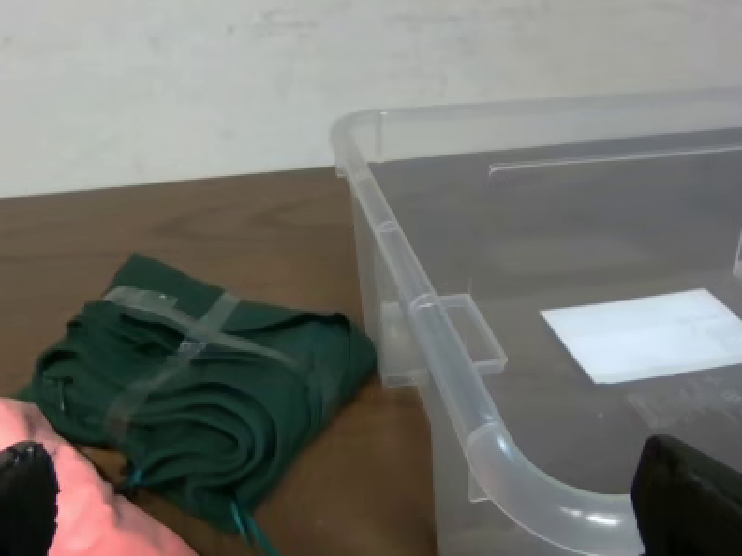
Looking at this frame, should the TCP go left to align with the dark green cloth at <225, 420>?

Yes

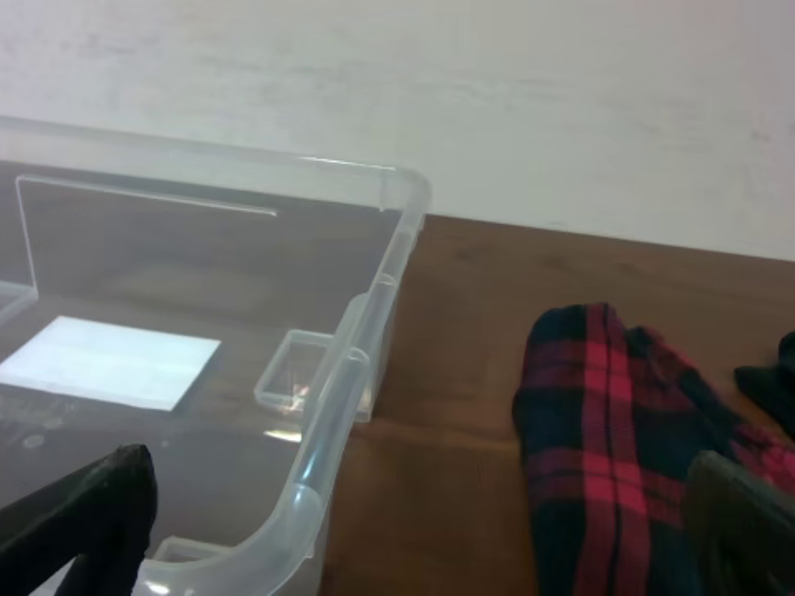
Looking at this frame, should the TCP go left to align with the plaid cloth at <618, 408>?

No

